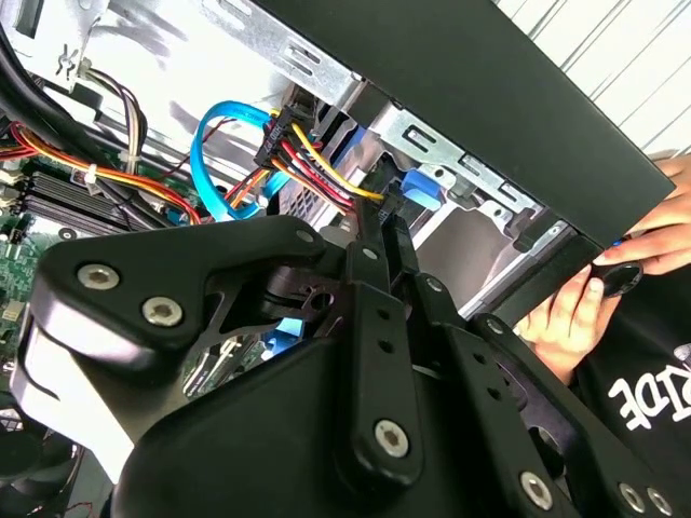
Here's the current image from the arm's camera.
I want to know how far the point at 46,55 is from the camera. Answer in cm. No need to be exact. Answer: 20
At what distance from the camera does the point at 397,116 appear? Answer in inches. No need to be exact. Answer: 5
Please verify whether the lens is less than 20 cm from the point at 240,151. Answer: No
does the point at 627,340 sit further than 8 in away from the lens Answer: Yes
